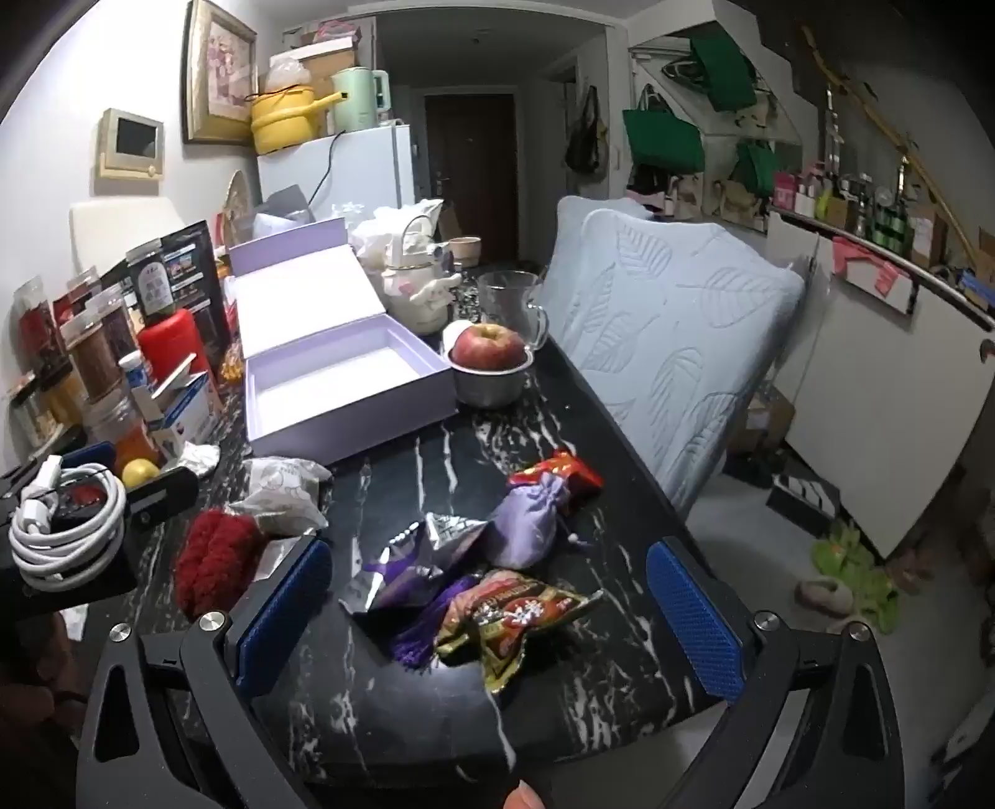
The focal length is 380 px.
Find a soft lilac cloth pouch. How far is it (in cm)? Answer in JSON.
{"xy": [529, 529], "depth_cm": 24.6}
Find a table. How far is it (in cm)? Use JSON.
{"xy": [435, 703], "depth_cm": 18.7}
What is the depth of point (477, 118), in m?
2.922
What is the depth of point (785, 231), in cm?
108.6
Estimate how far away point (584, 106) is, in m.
1.713
